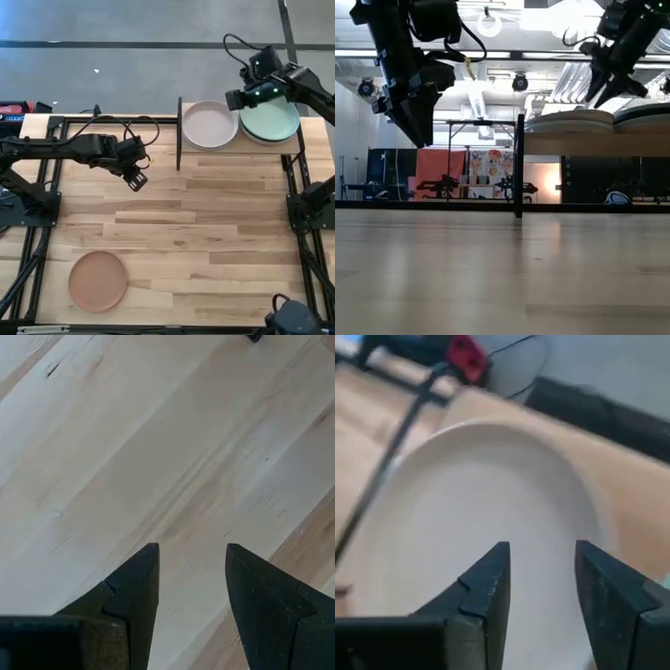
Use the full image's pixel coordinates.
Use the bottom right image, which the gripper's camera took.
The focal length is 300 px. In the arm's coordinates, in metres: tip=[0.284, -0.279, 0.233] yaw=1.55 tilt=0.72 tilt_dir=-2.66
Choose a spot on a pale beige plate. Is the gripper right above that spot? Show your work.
Pale beige plate: pixel (481, 512)
Where the gripper would land: (612, 573)
Offset right in the image ≈ -0.071 m
Offset up in the image ≈ 0.040 m
Image right, in the arm's axes = (cos(yaw), sin(yaw)) = (cos(1.55), sin(1.55)) = (0.021, 1.000)
Image up, in the arm's axes = (-sin(yaw), cos(yaw)) = (-1.000, 0.021)
Move = offset right * image right + offset up * image up = -0.071 * (0.021, 1.000) + 0.040 * (-1.000, 0.021) = (-0.041, -0.070) m
Target = tip + move = (0.284, -0.279) + (-0.041, -0.070) = (0.243, -0.349) m
Length of the move = sqrt((-0.041)^2 + (-0.070)^2) = 0.081 m
Lined up (within 0.02 m)? 0.081 >= 0.02, so no
